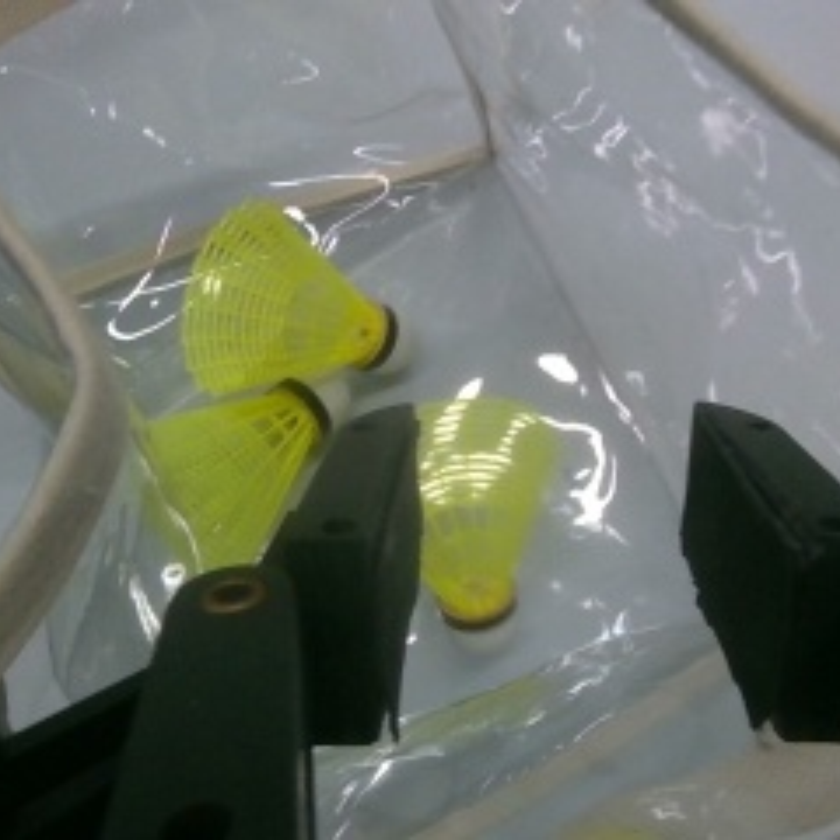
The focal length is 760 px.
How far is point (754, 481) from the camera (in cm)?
8.6
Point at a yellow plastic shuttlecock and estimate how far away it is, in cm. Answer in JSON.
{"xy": [281, 323], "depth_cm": 26.6}
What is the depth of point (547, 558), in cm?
29.6
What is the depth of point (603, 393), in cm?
32.1
